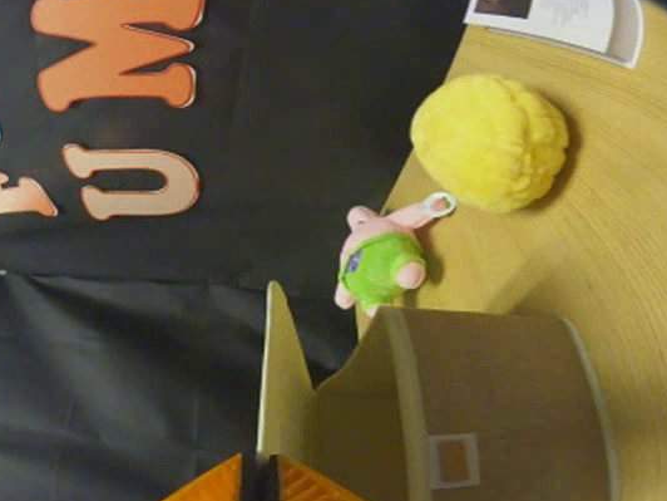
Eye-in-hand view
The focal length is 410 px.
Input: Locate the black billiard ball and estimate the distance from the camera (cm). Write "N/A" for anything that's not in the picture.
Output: N/A
Input: camera to the spot at [62, 401] distance pls
Roughly is fine. Answer in a sentence.
Output: Looking through the camera, the spot at [62, 401] is about 85 centimeters away.
Input: From where this photo was taken, how far away is the small pink plush toy? Roughly is fine. Answer in a sentence. Write "N/A" for anything that's not in the picture.
Output: The z-distance from the camera to the small pink plush toy is 54 centimeters.
Input: Find the brown storage box and give the pixel. Write "N/A" for anything that's not in the picture.
Output: [499, 436]
Input: Can the camera see the yellow fluffy ball right now? Yes or no?
Output: Yes
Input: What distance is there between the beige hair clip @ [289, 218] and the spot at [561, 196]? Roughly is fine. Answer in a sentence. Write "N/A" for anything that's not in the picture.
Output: N/A
